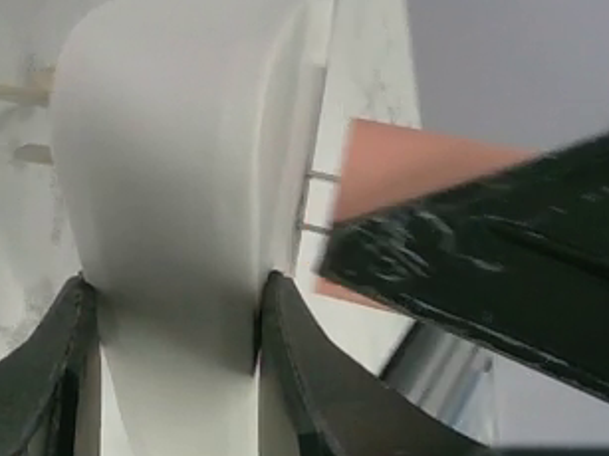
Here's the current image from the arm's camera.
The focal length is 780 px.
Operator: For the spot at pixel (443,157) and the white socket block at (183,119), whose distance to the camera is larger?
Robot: Probably the spot at pixel (443,157).
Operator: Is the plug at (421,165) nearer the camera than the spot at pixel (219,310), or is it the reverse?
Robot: It's the spot at pixel (219,310).
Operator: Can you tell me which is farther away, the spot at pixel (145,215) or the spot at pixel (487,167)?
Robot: My answer is the spot at pixel (487,167).
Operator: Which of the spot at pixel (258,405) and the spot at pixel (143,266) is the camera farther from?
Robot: The spot at pixel (258,405) is further.
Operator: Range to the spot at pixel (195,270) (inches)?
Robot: The depth is 4.6 inches.
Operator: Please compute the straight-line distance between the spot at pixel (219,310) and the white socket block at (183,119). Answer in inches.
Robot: 1.5 inches or so.
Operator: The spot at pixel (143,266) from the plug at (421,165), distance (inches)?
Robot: The distance is about 3.1 inches.
